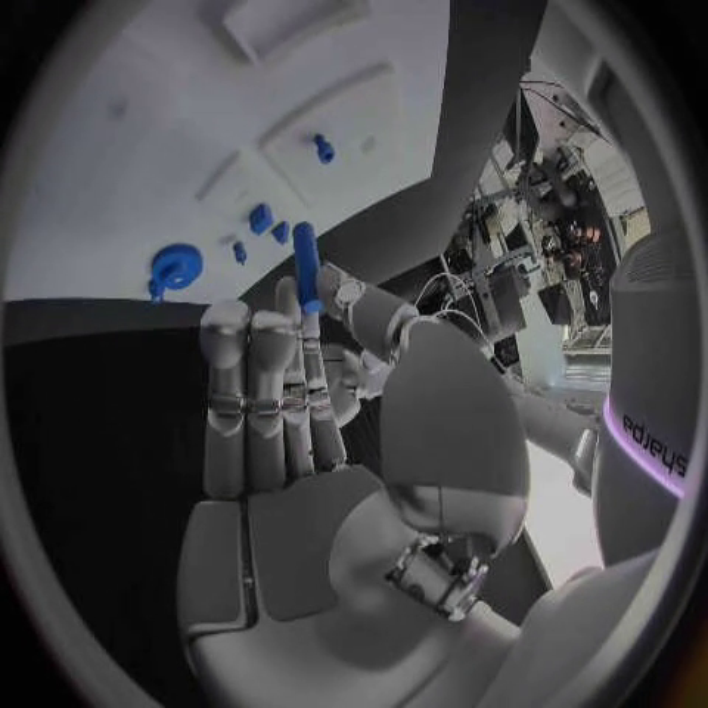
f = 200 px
(1) Please report the distance between the lens and point x=518, y=320.
Solution: 103.8 cm.
(2) depth of point x=232, y=192
Solution: 13.9 cm.
(3) Estimate the distance between the camera and point x=241, y=278.
Solution: 28.1 cm.
(4) Depth reading at point x=443, y=211?
Solution: 33.7 cm.
